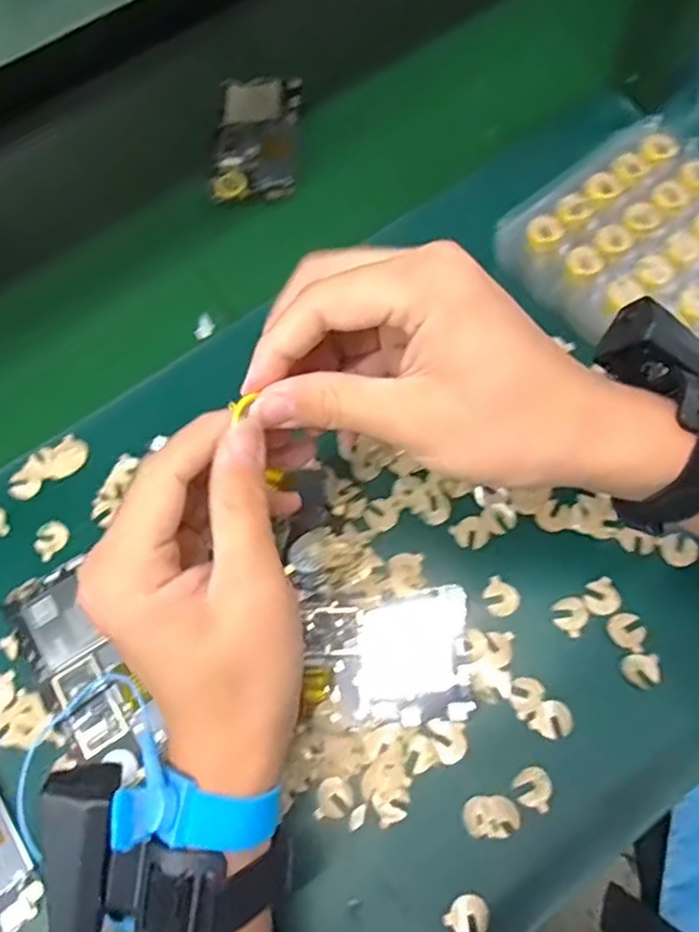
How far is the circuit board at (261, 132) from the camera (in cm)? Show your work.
Edge pixels: (261, 77), (250, 199)
True span ≈ 9.1 cm
Apparent span = √((261 − 250)² + (199 − 77)²) = 122 px
Focal length ≈ 680 px
Distance from the camera = focal length × true span ÷ apparent span = 680 × 9.1 ÷ 122 = 50.7 cm
